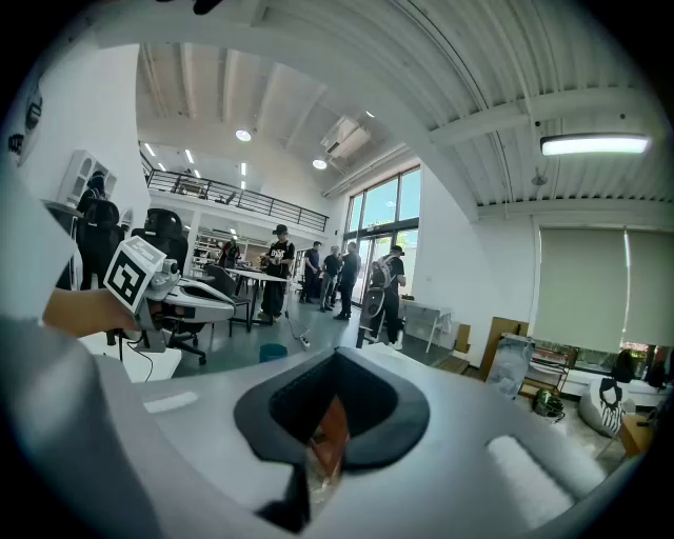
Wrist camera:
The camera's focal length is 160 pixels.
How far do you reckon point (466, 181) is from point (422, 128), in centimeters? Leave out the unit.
122.5
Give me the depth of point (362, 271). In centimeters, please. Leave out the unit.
522.3
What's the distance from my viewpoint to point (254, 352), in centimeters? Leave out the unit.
143.8
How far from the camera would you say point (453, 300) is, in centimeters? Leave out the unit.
255.1
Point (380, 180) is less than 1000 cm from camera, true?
yes
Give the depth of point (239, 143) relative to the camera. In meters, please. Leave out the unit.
4.452
